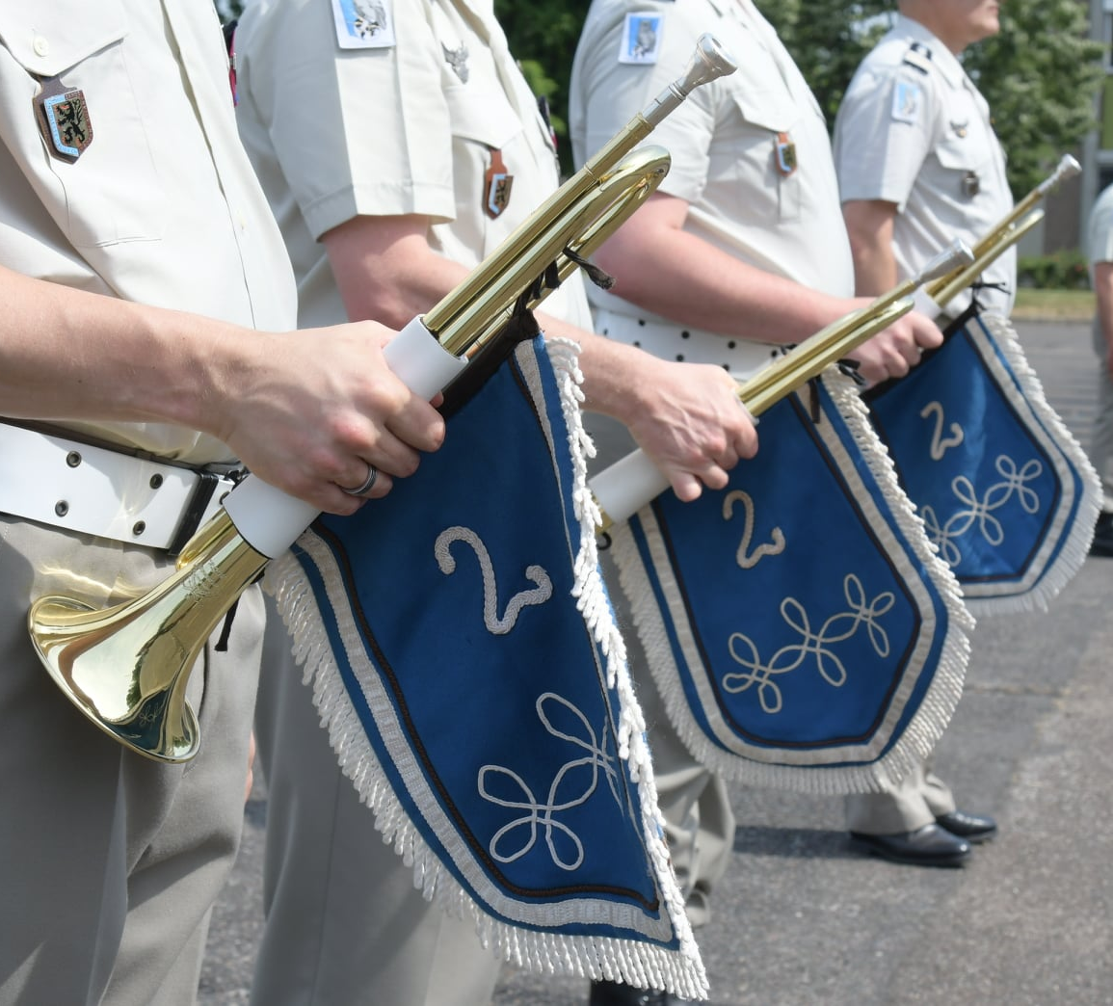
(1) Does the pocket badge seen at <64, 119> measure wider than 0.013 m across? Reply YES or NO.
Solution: YES
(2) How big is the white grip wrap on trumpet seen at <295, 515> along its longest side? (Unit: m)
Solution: around 0.15 m
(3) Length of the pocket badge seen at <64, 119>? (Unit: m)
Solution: around 0.05 m
